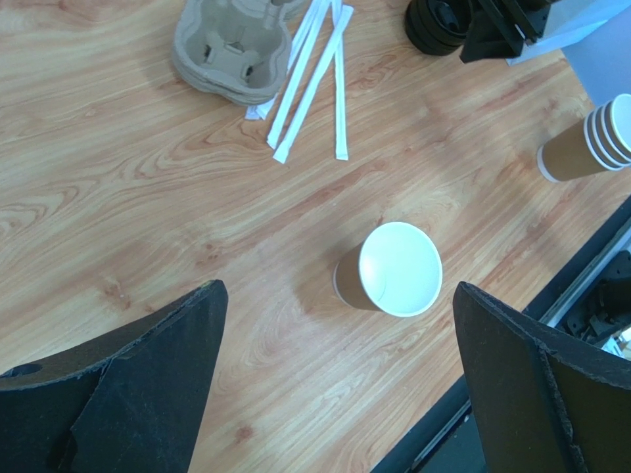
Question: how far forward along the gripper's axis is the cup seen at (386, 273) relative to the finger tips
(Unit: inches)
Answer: 7.5

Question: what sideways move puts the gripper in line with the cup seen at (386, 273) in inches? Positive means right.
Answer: 1.9

